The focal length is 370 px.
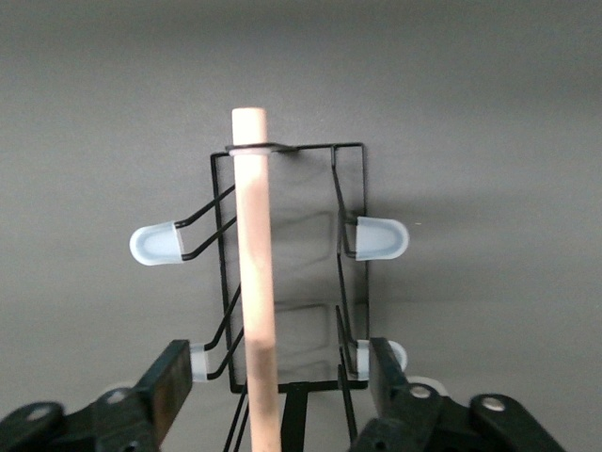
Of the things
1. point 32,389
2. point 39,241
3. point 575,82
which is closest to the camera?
point 575,82

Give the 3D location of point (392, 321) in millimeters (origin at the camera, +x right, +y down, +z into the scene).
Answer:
(83, 85, 339)

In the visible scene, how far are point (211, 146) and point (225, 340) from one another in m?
0.18

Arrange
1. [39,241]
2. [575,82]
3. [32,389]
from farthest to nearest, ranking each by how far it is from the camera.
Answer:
[32,389], [39,241], [575,82]

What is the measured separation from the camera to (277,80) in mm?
307

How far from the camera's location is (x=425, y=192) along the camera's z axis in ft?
1.04

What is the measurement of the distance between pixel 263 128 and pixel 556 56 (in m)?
0.29

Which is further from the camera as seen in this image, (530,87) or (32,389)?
(32,389)

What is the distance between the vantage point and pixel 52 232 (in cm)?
33.7

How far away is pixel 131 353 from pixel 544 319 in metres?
0.39

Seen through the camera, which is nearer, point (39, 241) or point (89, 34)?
point (89, 34)

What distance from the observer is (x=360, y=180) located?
12.53 inches

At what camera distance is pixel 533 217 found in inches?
12.49

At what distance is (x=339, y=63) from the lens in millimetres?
303

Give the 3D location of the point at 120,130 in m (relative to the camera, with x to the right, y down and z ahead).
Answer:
(-0.161, -0.088, 0.319)

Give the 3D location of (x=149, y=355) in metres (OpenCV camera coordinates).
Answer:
(-0.151, 0.122, 0.354)

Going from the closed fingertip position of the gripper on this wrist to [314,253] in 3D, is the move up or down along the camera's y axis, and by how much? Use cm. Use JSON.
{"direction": "up", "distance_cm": 4.1}

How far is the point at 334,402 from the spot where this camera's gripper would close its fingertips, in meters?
0.22

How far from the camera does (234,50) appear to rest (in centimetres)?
30.4

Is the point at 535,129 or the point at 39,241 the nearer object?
the point at 535,129

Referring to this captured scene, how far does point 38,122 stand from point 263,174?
0.29 m

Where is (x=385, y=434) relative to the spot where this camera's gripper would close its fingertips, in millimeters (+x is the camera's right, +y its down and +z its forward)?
(29, -14, -80)

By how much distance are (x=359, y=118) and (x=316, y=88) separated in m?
0.04

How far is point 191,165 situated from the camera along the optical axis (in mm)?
322

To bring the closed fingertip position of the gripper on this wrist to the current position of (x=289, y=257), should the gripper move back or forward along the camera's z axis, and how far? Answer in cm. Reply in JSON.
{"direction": "forward", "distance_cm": 16.8}

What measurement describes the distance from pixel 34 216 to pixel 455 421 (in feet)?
1.25

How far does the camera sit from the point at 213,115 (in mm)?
314
